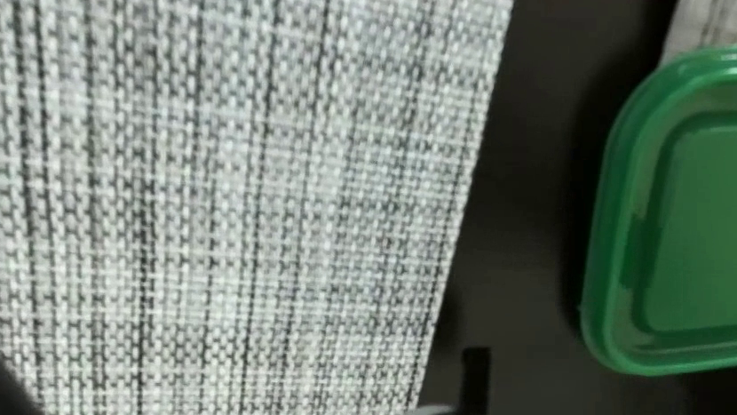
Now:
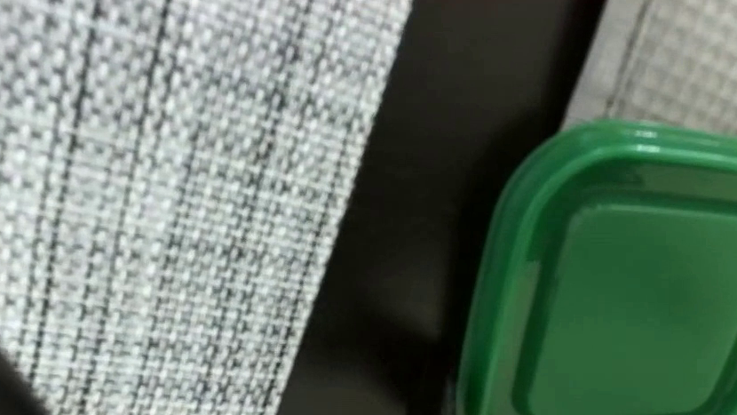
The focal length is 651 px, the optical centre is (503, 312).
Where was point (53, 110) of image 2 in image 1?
[250, 105]
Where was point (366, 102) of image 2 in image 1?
[488, 63]
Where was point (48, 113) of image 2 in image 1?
[246, 108]
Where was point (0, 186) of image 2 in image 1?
[217, 171]
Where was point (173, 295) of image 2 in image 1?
[347, 247]
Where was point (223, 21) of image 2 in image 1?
[370, 11]
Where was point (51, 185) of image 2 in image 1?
[252, 166]
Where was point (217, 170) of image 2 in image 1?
[374, 138]
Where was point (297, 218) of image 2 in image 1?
[438, 171]
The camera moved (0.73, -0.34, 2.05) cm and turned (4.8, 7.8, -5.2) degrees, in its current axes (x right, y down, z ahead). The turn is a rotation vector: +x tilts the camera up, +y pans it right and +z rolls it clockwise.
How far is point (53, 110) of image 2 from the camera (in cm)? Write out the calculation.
In image 1: (250, 105)
Lens distortion: small
Without the rotation = (250, 105) rotated by (-4.8, -7.8, 5.2) degrees = (168, 126)
Disparity in x = 168 - 53 = 115 px
Pixels from centre = 168 - 503 = -335 px
Depth = (focal length · move right - pixels from centre · move ahead) / disparity = (651 · 0.73 - (-335) · 2.05) / 115 = (475.23 - (-686.75)) / 115 = 1161.98 / 115 = 10.1 cm
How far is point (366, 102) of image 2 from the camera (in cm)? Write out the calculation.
In image 1: (488, 63)
Lens distortion: small
Without the rotation = (488, 63) rotated by (-4.8, -7.8, 5.2) degrees = (420, 117)
Disparity in x = 420 - 366 = 54 px
Pixels from centre = 420 - 503 = -83 px
Depth = (focal length · move right - pixels from centre · move ahead) / disparity = (651 · 0.73 - (-83) · 2.05) / 54 = (475.23 - (-170.15)) / 54 = 645.38 / 54 = 12.0 cm
